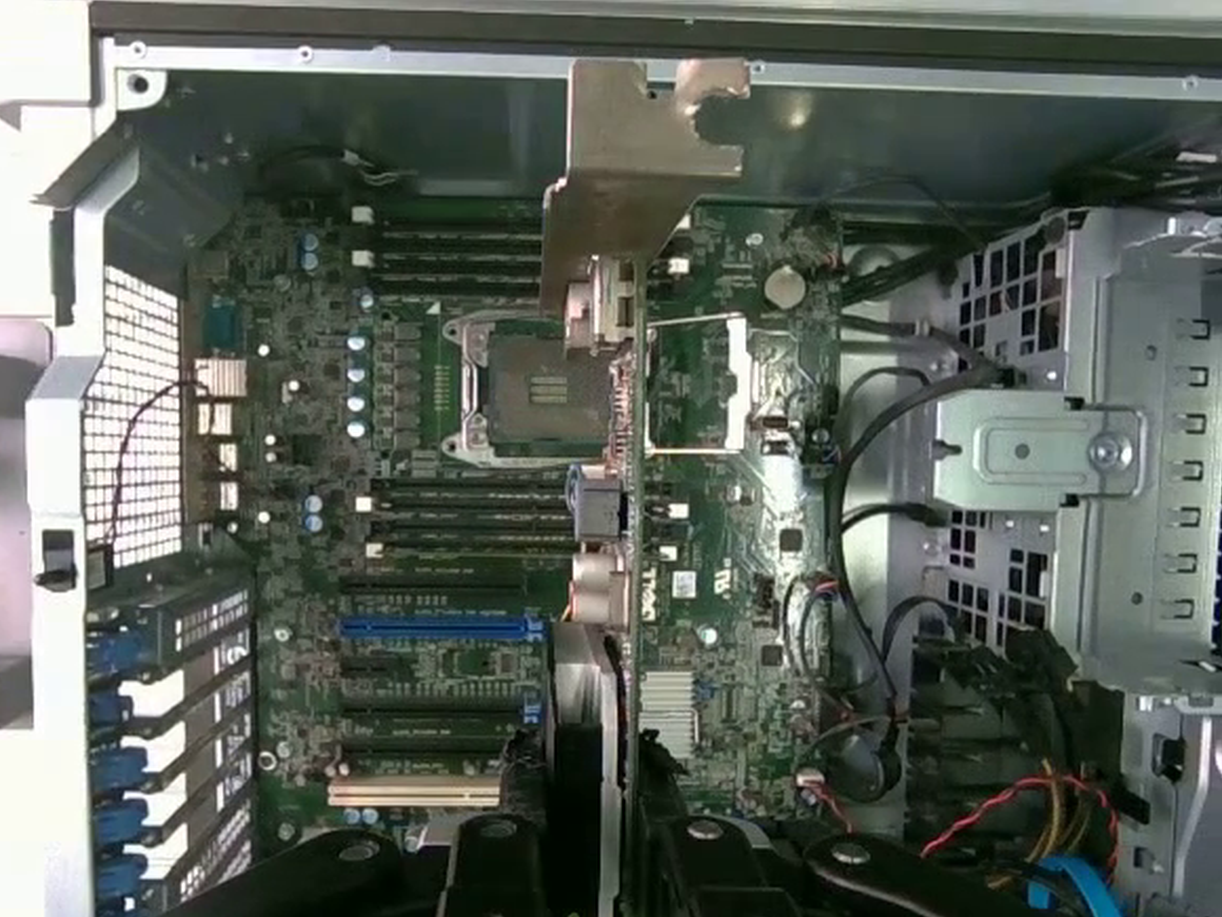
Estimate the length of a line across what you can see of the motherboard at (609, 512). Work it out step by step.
Actual size ≈ 29.0 cm
Endpoints: (222, 524), (820, 506)
Apparent size = √((820 - 222)² + (524 - 506)²) = 598 px
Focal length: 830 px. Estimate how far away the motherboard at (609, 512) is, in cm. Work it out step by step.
Distance = focal length · actual size / apparent size = 830 · 29.0 / 598 = 40.3 cm
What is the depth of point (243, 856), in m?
0.392
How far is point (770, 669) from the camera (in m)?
0.415
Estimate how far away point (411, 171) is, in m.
0.373
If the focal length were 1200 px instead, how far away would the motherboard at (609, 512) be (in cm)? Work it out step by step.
Distance = focal length · actual size / apparent size = 1200 · 29.0 / 598 = 58.2 cm
